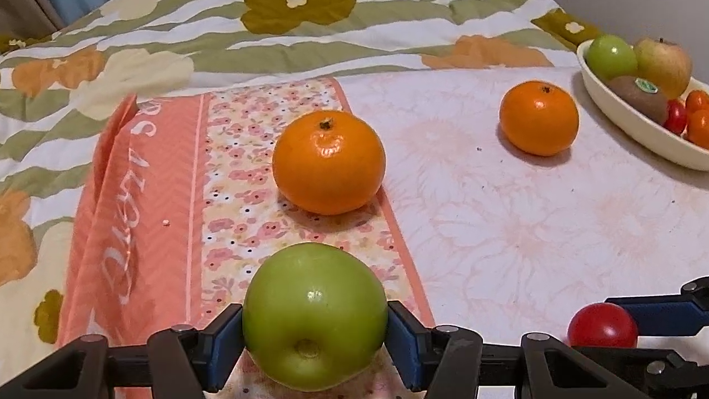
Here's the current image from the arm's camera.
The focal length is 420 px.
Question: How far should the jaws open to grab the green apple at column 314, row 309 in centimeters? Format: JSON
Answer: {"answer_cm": 4.9}

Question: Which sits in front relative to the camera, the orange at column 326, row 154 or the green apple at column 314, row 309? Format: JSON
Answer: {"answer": "green apple"}

